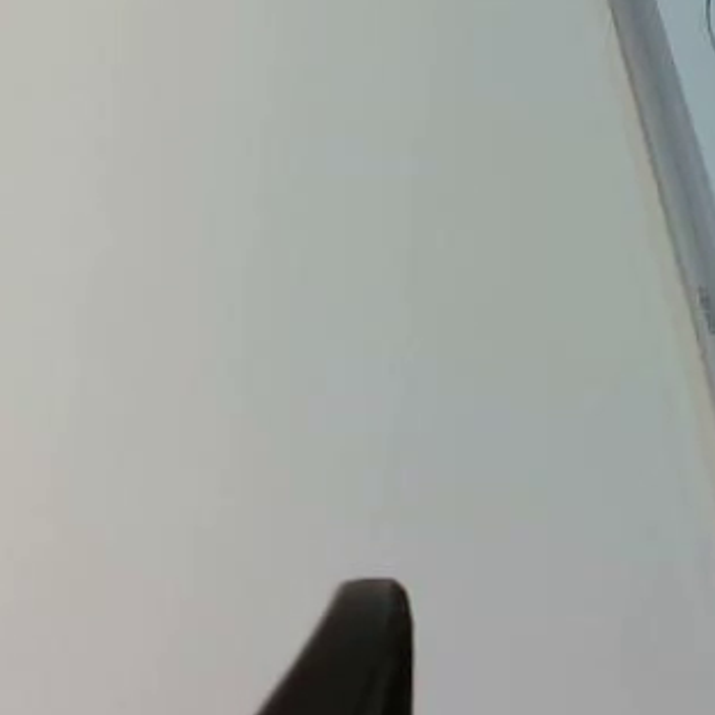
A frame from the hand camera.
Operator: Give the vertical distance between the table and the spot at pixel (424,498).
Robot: About 0.000 metres
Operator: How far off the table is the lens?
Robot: About 0.380 metres
